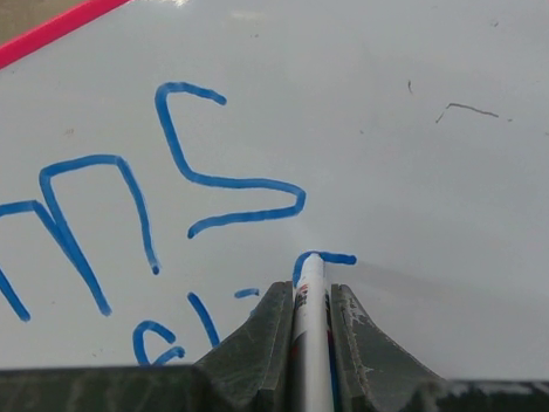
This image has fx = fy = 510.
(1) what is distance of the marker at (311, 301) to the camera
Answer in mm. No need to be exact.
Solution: 131
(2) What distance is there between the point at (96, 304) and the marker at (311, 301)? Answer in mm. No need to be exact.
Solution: 90
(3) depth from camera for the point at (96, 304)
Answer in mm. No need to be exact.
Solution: 184
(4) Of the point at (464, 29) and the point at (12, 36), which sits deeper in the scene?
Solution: point at (12, 36)
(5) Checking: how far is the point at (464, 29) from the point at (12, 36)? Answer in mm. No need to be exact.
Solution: 527
